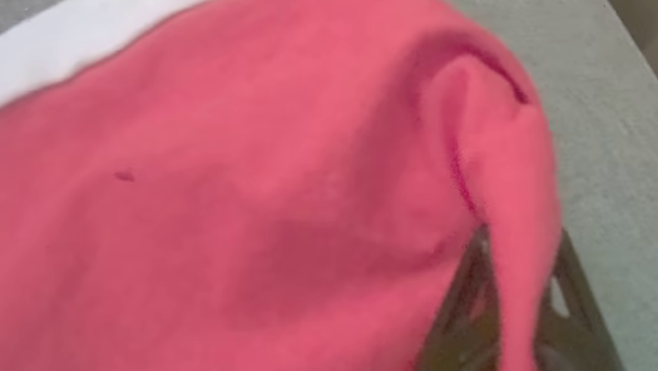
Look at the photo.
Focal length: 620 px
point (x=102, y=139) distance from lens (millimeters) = 163
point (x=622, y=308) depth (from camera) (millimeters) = 156
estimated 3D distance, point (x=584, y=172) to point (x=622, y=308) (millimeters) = 43
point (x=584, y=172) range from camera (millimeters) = 176
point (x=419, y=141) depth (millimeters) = 139
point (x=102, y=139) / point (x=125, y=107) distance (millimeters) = 10
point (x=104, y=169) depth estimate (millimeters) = 153
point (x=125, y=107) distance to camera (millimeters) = 166
